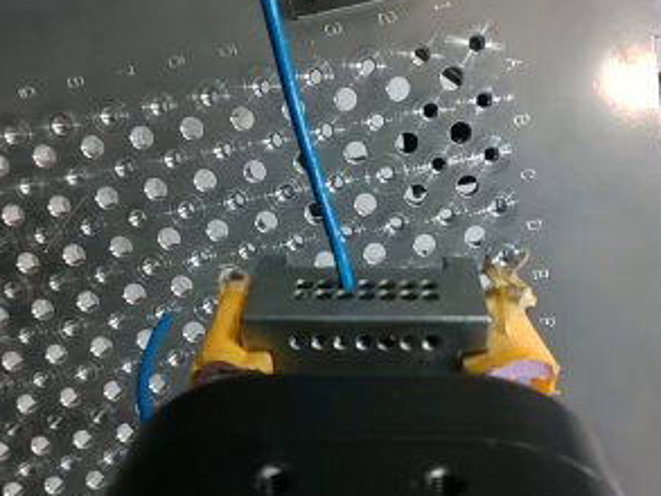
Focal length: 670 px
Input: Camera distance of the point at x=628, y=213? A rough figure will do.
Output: 255 mm, roughly.
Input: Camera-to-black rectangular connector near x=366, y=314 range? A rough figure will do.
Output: About 119 mm from the camera.
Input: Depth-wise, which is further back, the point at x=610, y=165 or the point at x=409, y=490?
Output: The point at x=610, y=165 is the farther one.
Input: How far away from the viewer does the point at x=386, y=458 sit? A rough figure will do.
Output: 78 mm, roughly.
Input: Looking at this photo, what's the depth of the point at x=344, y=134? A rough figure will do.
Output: Roughly 260 mm from the viewpoint.
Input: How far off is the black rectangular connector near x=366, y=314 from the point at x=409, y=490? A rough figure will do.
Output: Estimated: 48 mm.
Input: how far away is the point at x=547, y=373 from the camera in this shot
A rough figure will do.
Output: It's about 117 mm away.
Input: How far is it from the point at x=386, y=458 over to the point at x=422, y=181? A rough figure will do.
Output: I get 192 mm.
